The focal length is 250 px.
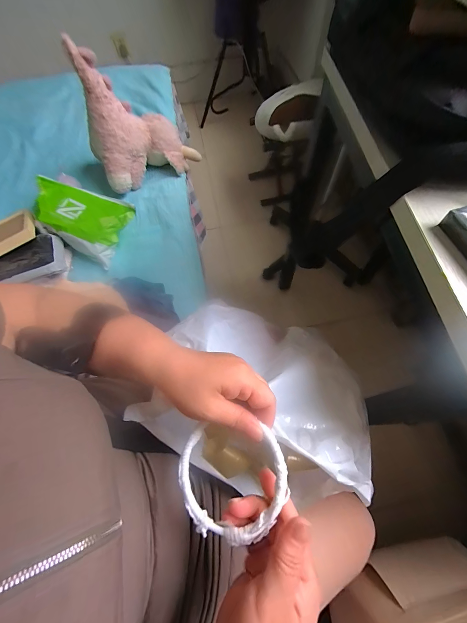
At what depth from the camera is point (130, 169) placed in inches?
27.34

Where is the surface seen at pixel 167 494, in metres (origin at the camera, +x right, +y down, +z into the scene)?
(-0.070, 0.194, 0.265)

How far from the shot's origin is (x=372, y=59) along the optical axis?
1.014ft

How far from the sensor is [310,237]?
0.93 m

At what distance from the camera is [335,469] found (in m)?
0.24

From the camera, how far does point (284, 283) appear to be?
1.07 meters

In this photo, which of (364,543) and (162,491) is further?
(364,543)

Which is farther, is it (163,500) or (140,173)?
(140,173)

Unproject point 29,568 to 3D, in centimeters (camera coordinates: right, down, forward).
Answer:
(-11.3, 14.3, 13.8)

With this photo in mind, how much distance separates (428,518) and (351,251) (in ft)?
2.81

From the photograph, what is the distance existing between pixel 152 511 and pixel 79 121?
1066 millimetres

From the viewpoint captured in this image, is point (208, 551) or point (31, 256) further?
point (31, 256)

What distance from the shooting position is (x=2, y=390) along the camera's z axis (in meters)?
0.16

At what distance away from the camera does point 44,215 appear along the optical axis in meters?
0.58

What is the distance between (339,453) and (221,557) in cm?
18.5

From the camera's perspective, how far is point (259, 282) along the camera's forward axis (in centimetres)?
114.7

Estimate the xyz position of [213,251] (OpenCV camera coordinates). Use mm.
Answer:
(-104, -307, 1271)

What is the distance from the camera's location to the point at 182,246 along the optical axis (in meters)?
0.67

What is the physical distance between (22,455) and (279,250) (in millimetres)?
1161

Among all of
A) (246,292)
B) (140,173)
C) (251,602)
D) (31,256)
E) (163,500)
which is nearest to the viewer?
(251,602)

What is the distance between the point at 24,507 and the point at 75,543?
3.8 centimetres

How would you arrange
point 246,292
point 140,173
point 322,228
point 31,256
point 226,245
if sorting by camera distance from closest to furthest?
point 31,256 → point 140,173 → point 322,228 → point 246,292 → point 226,245

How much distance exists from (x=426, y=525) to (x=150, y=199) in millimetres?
1159
